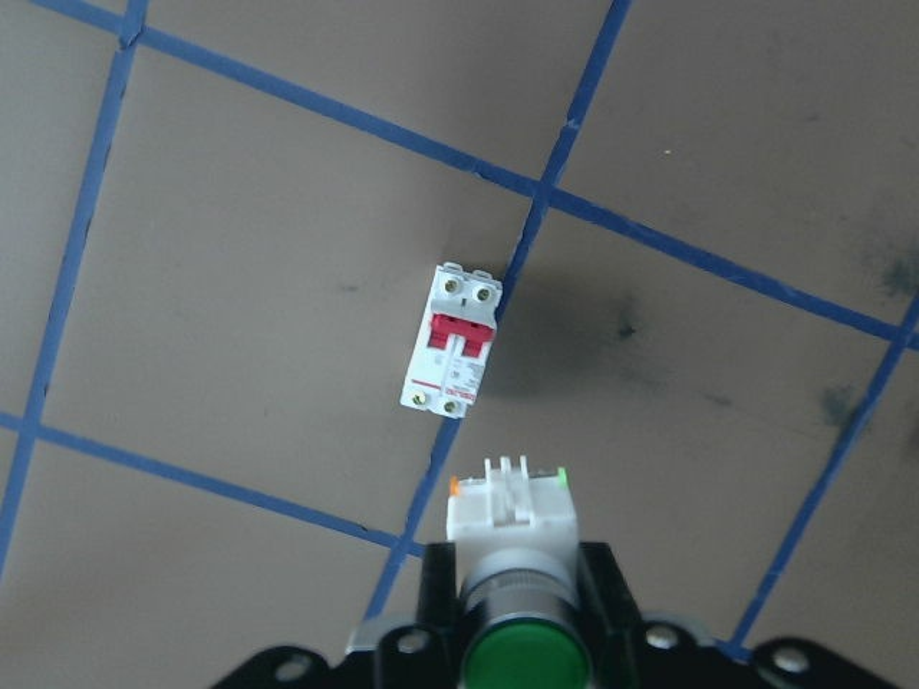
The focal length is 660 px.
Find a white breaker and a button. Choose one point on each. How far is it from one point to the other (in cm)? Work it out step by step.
White breaker: pixel (457, 339), depth ~ 35.5 cm
Button: pixel (524, 659), depth ~ 12.9 cm
Offset in the image plane ~ 6.5 cm
Depth offset = 35.5 - 12.9 = 22.6 cm
Total distance = sqrt(offset in the image plane**2 + depth offset**2) = sqrt(6.5**2 + 22.6**2) = 23.5 cm
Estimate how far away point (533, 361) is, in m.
0.428
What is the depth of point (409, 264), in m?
0.411
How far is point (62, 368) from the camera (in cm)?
41.6
